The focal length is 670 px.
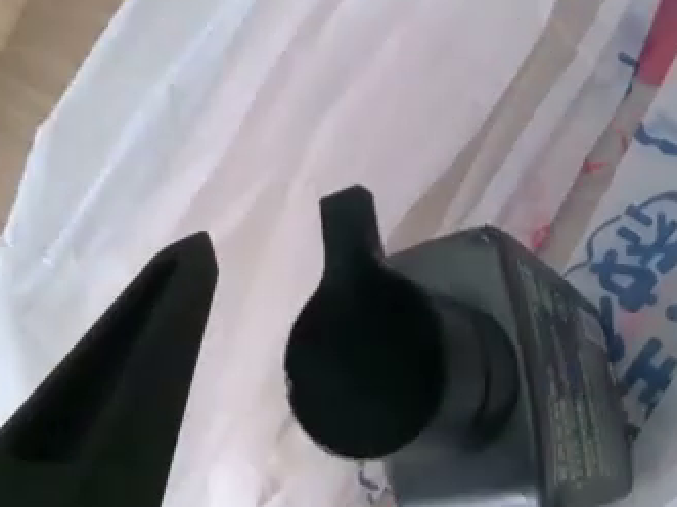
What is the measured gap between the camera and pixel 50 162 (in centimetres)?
15.2

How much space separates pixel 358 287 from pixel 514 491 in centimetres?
5.1

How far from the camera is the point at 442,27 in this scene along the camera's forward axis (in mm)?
213

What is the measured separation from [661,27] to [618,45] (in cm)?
1.6

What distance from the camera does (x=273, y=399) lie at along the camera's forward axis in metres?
0.249

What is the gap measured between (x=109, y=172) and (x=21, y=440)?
0.087 metres

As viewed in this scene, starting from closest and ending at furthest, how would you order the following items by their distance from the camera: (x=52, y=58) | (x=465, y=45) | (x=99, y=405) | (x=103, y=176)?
(x=99, y=405), (x=103, y=176), (x=465, y=45), (x=52, y=58)

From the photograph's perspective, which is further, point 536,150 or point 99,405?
point 536,150

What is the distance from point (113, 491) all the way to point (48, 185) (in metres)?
0.089

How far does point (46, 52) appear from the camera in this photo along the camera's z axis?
462mm

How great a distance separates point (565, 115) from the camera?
0.778ft

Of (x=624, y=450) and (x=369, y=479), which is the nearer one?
(x=624, y=450)

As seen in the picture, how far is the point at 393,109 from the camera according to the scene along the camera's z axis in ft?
0.728

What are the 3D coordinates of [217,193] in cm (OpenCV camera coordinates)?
(-3.3, -1.7, 19.4)

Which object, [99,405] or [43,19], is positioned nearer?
[99,405]

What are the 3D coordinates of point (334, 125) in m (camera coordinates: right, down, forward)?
(-0.001, -0.040, 0.214)

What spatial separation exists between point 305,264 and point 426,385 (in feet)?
0.472

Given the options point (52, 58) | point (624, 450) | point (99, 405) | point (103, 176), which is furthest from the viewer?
point (52, 58)

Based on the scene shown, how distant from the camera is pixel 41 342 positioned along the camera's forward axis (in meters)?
0.152

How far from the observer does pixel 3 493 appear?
73mm

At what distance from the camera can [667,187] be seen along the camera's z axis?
21.2 centimetres

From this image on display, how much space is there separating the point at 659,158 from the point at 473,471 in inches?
5.68

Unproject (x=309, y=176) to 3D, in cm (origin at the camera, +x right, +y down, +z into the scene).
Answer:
(-0.9, -2.6, 22.9)
